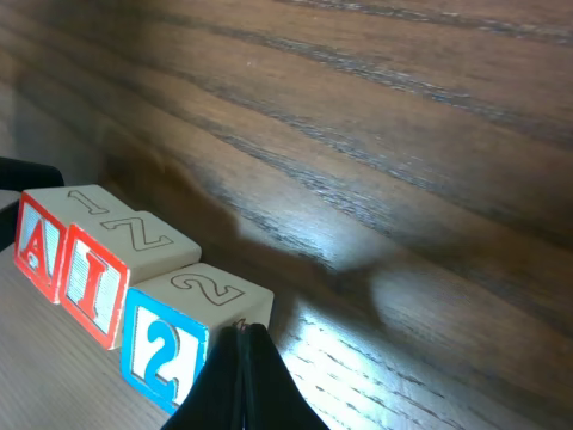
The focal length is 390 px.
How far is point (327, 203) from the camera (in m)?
0.10
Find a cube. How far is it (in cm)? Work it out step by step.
Position in the image: (195, 300)
Opposite edges: (124, 375), (233, 275)
Span in pixels = √((233 - 124)² + (375 - 275)²) = 148 px
Physical span ≈ 4.0 cm
Depth = focal length · physical span / span in pixels = 390 · 4.0 / 148 = 10.5 cm
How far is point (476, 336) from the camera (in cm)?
8.4
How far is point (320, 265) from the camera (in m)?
0.10
